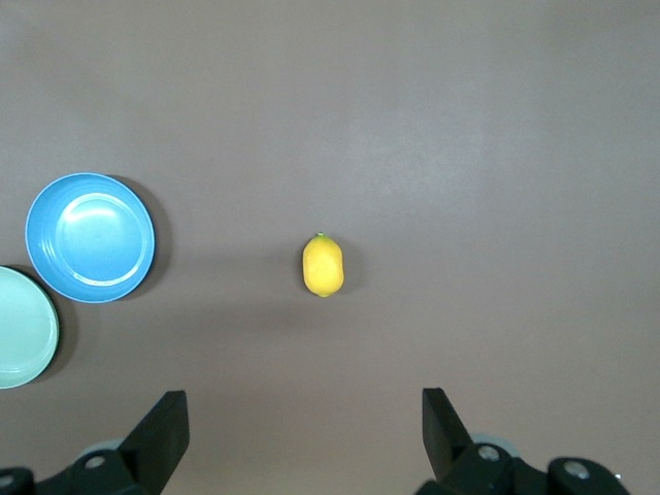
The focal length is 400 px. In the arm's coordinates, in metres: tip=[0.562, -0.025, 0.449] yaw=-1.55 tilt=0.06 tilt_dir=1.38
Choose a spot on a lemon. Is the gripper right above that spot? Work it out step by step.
Lemon: at (323, 265)
Where the gripper would land: (337, 263)
Error right in the image: about -0.019 m
Error up in the image: about -0.003 m
Image right, in the arm's axes = (cos(yaw), sin(yaw)) = (cos(-1.55), sin(-1.55)) = (0.021, -1.000)
Image up, in the arm's axes = (-sin(yaw), cos(yaw)) = (1.000, 0.021)
Move = error right * image right + error up * image up = -0.019 * (0.021, -1.000) + (-0.003) * (1.000, 0.021) = (-0.003, 0.019) m
Goal = tip + move = (0.562, -0.025) + (-0.003, 0.019) = (0.559, -0.006) m
Distance to move = sqrt((-0.003)^2 + 0.019^2) = 0.019 m
Lined up (within 0.02 m)? 0.019 < 0.02, so yes
